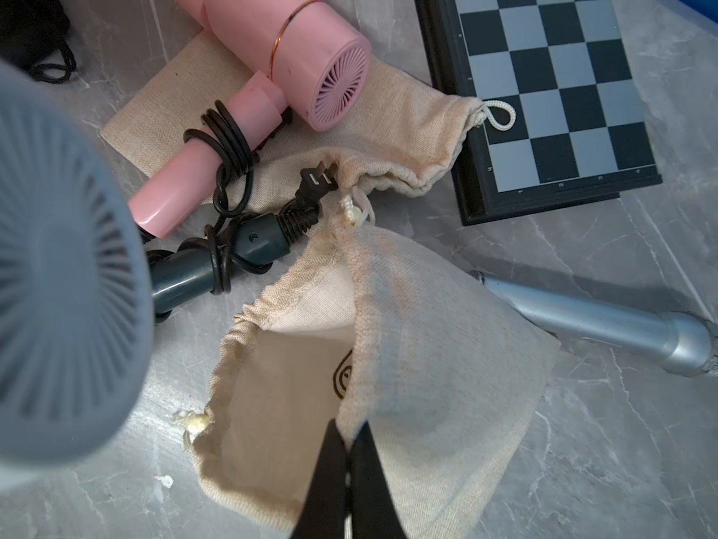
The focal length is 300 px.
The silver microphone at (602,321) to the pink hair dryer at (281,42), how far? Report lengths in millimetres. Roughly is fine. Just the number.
307
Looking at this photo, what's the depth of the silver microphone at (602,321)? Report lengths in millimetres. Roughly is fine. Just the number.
248
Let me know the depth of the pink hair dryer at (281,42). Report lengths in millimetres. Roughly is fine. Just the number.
194
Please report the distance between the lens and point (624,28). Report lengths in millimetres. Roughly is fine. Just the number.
315
